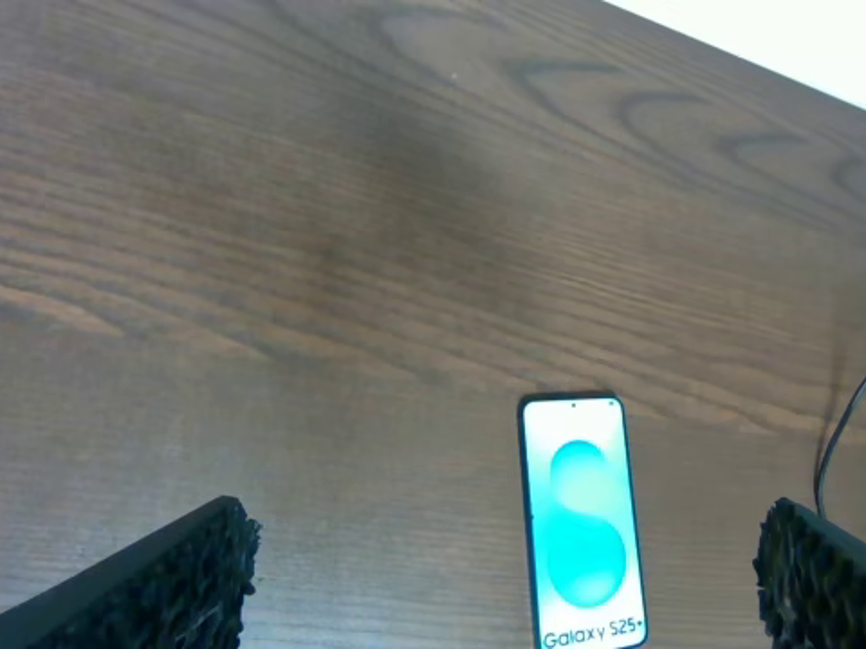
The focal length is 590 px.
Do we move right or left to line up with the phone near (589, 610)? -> right
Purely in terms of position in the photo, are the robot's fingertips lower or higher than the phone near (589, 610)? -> higher
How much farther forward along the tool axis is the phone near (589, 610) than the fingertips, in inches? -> ~6.9 in
